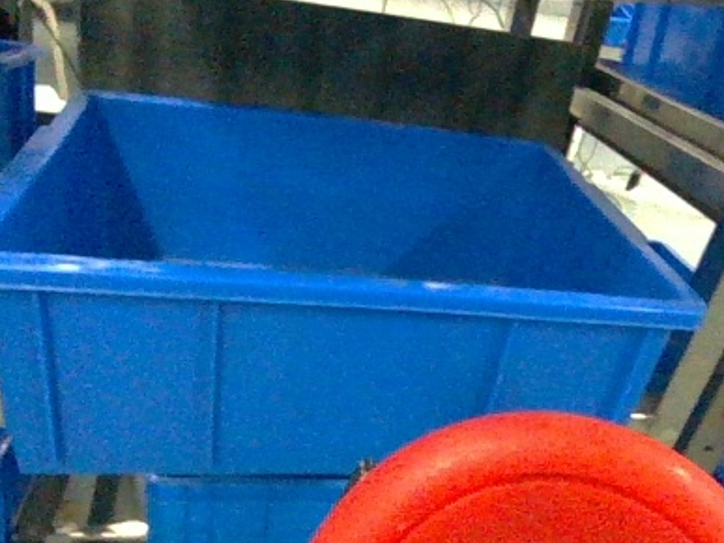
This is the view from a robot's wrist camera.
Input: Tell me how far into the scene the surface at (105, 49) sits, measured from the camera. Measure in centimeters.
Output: around 70.2 centimeters
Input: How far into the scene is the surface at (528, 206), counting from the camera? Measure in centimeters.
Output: around 77.7 centimeters
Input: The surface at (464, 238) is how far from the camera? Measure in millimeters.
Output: around 785 millimeters
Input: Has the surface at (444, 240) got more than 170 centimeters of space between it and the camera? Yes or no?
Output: no
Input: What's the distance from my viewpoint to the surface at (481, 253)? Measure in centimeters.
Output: around 79.4 centimeters
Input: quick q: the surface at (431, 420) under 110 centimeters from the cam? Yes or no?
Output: yes
